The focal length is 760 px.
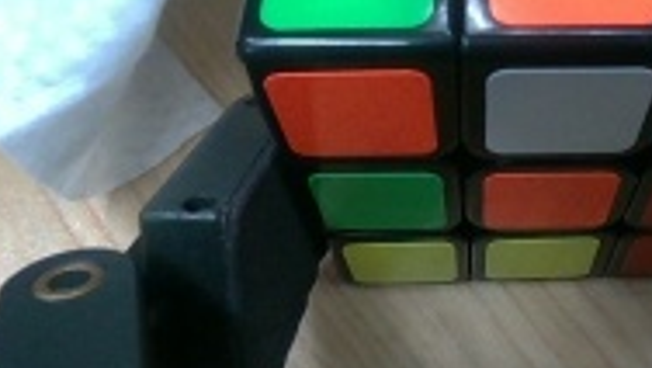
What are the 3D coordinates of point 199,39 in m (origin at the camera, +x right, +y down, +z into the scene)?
(-0.022, -0.025, 0.135)

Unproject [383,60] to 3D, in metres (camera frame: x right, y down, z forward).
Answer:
(0.004, -0.009, 0.056)

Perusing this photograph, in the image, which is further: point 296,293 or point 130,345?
point 296,293

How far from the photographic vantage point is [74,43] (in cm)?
9.5

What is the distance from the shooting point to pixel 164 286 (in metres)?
0.07

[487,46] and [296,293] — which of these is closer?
[487,46]

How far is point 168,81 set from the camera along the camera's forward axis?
13.2 cm

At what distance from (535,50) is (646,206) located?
1.15 inches

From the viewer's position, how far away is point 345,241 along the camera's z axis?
8.6cm

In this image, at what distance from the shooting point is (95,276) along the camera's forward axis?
0.07m

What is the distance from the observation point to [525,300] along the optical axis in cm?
10.5

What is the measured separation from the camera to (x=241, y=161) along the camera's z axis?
2.80 inches

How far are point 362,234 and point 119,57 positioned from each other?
0.04 meters

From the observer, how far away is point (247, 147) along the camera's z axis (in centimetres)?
7.4

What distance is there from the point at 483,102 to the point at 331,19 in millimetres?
14

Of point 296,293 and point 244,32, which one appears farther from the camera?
point 296,293

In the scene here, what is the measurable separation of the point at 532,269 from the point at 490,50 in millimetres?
53

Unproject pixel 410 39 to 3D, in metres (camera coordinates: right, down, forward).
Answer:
(0.006, -0.011, 0.055)

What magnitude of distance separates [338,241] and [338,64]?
33 mm

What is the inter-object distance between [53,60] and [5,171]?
0.127 ft

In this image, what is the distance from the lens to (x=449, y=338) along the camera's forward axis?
0.344 feet
